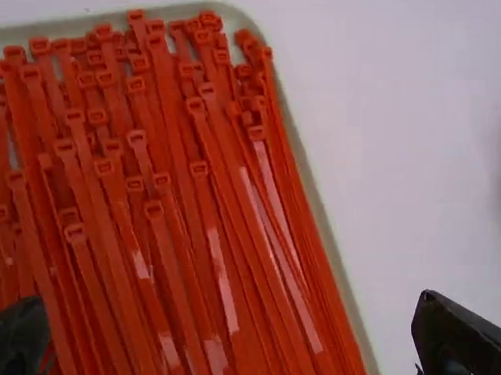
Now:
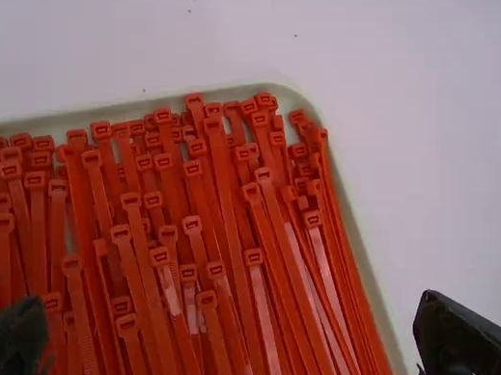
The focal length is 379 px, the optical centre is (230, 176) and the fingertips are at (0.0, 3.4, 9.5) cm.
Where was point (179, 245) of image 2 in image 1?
[124, 158]
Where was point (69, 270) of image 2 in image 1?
[14, 183]
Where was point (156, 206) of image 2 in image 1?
[101, 122]
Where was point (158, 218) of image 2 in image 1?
[103, 133]
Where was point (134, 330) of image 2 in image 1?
[82, 237]
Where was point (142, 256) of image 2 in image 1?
[88, 170]
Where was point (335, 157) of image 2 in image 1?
[279, 75]
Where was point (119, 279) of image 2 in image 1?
[65, 189]
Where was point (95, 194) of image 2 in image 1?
[36, 109]
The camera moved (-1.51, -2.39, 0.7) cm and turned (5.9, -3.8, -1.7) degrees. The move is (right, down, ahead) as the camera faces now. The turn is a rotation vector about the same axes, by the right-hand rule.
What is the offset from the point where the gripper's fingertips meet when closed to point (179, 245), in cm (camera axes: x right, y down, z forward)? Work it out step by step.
Match in image 1: (124, 158)
Lens distortion: small
Corrected for the turn = (124, 158) rotated by (-5.9, 3.8, 1.7) degrees = (151, 194)
Shift in y = 194 - 245 = -51 px
Pixels from centre = 194 - 176 = 18 px
Depth = (focal length * move down - pixels from centre * move ahead) / shift = (379 * (-2.39) - 18 * 0.7) / (-51) = (-905.81 - 12.6) / (-51) = -918.41 / (-51) = 18.0 cm
Right of the camera = (x - centre x) * depth / focal length = (179 - 230) * 18.0 / 379 = -2.4 cm
Down from the camera = (y - centre y) * depth / focal length = (245 - 176) * 18.0 / 379 = 3.3 cm
Offset = (right, down, depth) - fingertips = (-2.4, 3.3, 18.0) - (0.0, 3.4, 9.5) = (-2.4, -0.1, 8.5) cm
Would the fingertips close on that exact spot? no
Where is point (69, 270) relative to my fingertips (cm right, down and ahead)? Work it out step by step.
Match in image 1: (14, 183)
Lens distortion: small
Corrected for the turn = (14, 183) rotated by (-5.9, 3.8, 1.7) degrees = (44, 215)
Shift in y = 215 - 270 = -55 px
Pixels from centre = 215 - 176 = 39 px
Depth = (focal length * move down - pixels from centre * move ahead) / shift = (379 * (-2.39) - 39 * 0.7) / (-55) = (-905.81 - 27.3) / (-55) = -933.11 / (-55) = 17.0 cm
Right of the camera = (x - centre x) * depth / focal length = (69 - 230) * 17.0 / 379 = -7.2 cm
Down from the camera = (y - centre y) * depth / focal length = (270 - 176) * 17.0 / 379 = 4.2 cm
Offset = (right, down, depth) - fingertips = (-7.2, 4.2, 17.0) - (0.0, 3.4, 9.5) = (-7.2, 0.8, 7.5) cm
Would the fingertips close on that exact spot? no
